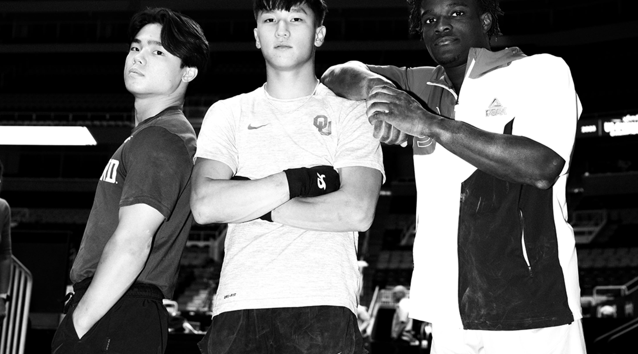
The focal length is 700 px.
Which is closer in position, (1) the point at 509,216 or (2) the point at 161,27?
(1) the point at 509,216

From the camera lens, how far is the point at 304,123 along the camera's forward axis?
212cm

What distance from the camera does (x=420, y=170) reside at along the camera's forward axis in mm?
2285

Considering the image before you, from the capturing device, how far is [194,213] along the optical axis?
80.5 inches

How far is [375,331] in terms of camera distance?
32.3 feet

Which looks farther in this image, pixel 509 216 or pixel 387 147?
pixel 387 147

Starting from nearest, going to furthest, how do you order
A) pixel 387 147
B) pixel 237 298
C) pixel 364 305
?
pixel 237 298 → pixel 364 305 → pixel 387 147

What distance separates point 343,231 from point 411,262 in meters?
22.5

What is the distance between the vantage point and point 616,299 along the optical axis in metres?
16.9

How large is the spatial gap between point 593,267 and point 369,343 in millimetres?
16048

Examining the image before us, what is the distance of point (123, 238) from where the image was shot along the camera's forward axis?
1.95 meters

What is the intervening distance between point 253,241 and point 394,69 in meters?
0.92

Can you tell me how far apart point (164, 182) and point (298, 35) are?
24.3 inches

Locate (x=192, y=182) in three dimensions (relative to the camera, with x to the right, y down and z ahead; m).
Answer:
(-0.38, 0.02, 2.09)

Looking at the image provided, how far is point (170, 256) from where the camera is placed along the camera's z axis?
2164 millimetres

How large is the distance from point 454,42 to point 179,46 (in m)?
0.91

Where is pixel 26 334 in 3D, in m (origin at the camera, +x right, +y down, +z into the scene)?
(-2.20, 1.19, 5.35)

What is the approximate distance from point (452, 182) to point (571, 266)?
42 centimetres

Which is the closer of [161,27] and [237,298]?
[237,298]

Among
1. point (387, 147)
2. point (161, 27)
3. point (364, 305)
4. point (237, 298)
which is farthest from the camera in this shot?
point (387, 147)

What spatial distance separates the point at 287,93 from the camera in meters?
2.20

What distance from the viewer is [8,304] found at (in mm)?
6151

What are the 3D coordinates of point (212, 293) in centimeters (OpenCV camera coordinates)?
(-318, 346, 2107)
